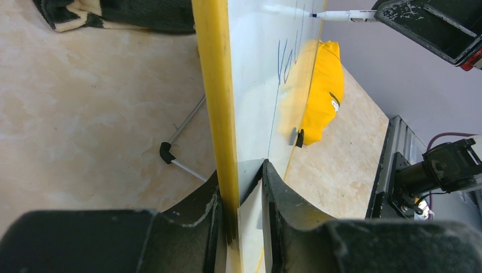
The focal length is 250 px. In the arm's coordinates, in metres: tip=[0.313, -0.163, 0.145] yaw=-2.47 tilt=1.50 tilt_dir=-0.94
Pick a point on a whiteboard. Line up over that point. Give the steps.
Whiteboard: pixel (273, 25)
Where the gripper would land: (245, 168)
Offset right in the picture ≈ -0.026 m, ignoring height (the point only appears right of the landing spot because of the viewpoint)
Offset up in the picture ≈ 0.025 m
Picture right, in the arm's axes = (cos(yaw), sin(yaw)) = (cos(-2.47), sin(-2.47)) = (-0.783, -0.622)
Picture up, in the arm's axes = (-sin(yaw), cos(yaw)) = (0.622, -0.783)
Move = offset right · picture right + offset up · picture up = -0.026 · (-0.783, -0.622) + 0.025 · (0.622, -0.783) = (0.036, -0.003) m
Target = tip + move = (0.313, -0.163) + (0.036, -0.003) = (0.349, -0.166) m
Distance to move = √(0.036² + (-0.003)²) = 0.036 m
Lined up before the move (within 0.02 m)? 0.036 ≥ 0.02, so no
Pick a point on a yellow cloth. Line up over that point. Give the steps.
Yellow cloth: pixel (325, 98)
Where the gripper would land: (245, 168)
Offset right in the picture ≈ 0.238 m
Offset up in the picture ≈ 0.264 m
Picture right, in the arm's axes = (cos(yaw), sin(yaw)) = (cos(-2.47), sin(-2.47)) = (-0.783, -0.622)
Picture up, in the arm's axes = (-sin(yaw), cos(yaw)) = (0.622, -0.783)
Move = offset right · picture right + offset up · picture up = 0.238 · (-0.783, -0.622) + 0.264 · (0.622, -0.783) = (-0.022, -0.355) m
Target = tip + move = (0.313, -0.163) + (-0.022, -0.355) = (0.291, -0.518) m
Distance to move = √((-0.022)² + (-0.355)²) = 0.356 m
Lined up before the move (within 0.02 m)? 0.356 ≥ 0.02, so no
